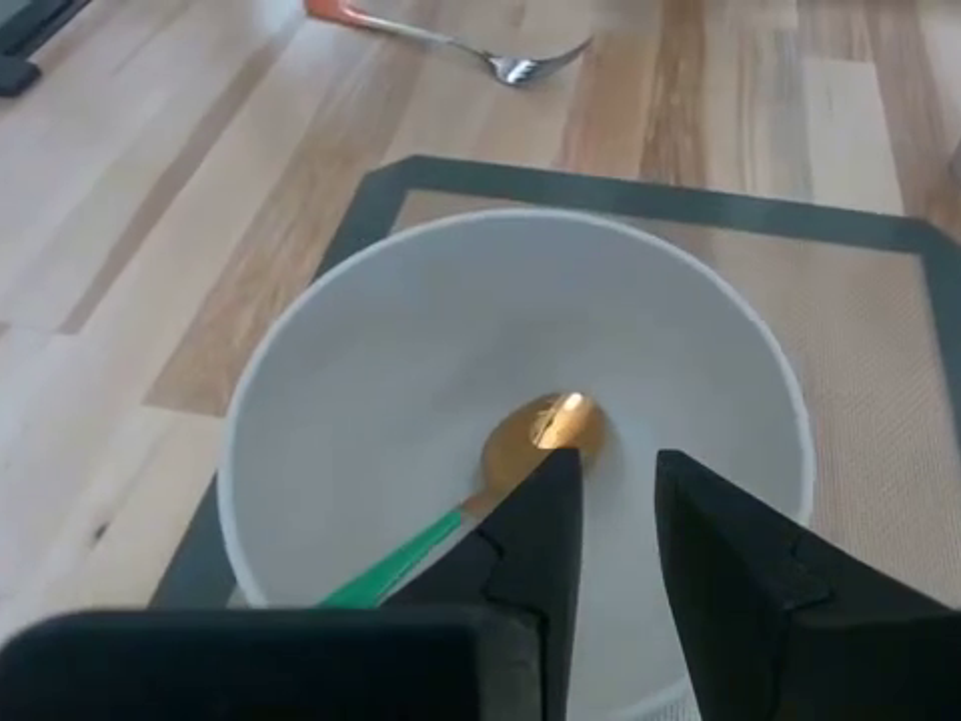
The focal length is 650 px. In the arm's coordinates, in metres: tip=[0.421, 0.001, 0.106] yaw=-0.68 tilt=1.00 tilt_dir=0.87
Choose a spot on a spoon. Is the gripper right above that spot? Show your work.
Spoon: at (559, 421)
Where the gripper would land: (582, 648)
Error right in the image ≈ -0.008 m
Error up in the image ≈ 0.070 m
Image right, in the arm's axes = (cos(yaw), sin(yaw)) = (cos(-0.68), sin(-0.68)) = (0.778, -0.629)
Image up, in the arm's axes = (-sin(yaw), cos(yaw)) = (0.629, 0.778)
Move = error right × image right + error up × image up = -0.008 × (0.778, -0.629) + 0.070 × (0.629, 0.778) = (0.038, 0.059) m
Goal = tip + move = (0.421, 0.001) + (0.038, 0.059) = (0.459, 0.060) m
Distance to move = √(0.038² + 0.059²) = 0.070 m
Lined up (within 0.02 m)? 0.070 ≥ 0.02, so no
